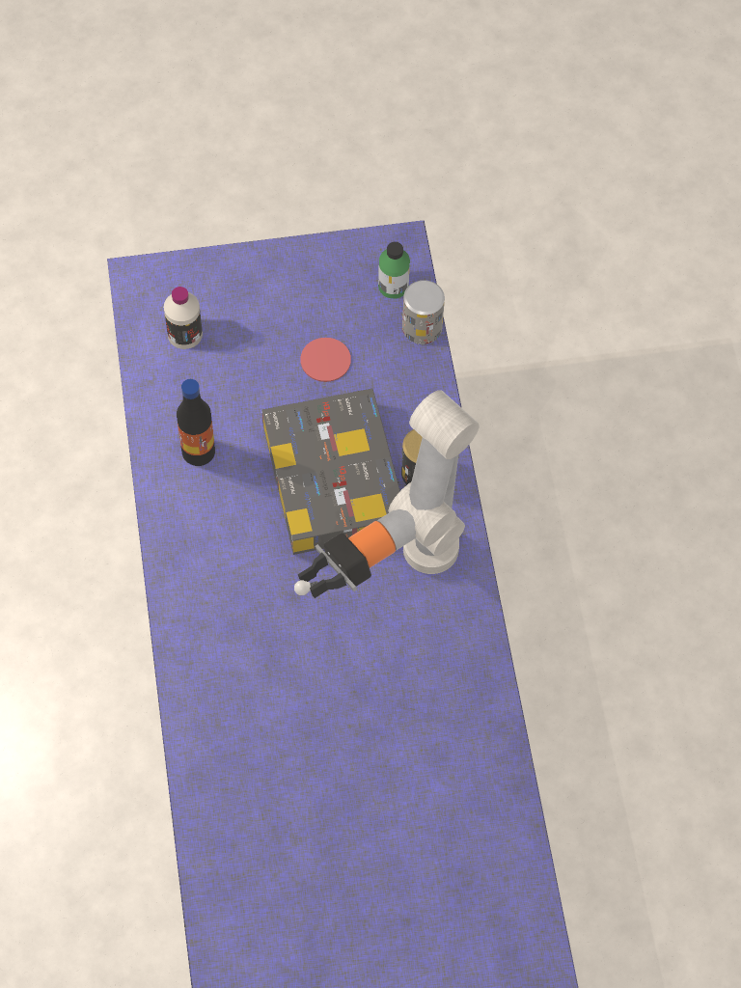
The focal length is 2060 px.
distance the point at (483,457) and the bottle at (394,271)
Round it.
77 centimetres

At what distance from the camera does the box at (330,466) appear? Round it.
363 centimetres

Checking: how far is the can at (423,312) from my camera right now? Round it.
371 centimetres

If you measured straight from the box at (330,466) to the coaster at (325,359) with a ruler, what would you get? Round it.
26 centimetres

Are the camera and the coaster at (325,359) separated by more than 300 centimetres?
yes

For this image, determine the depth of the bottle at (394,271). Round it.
378 centimetres

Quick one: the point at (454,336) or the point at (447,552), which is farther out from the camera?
the point at (454,336)

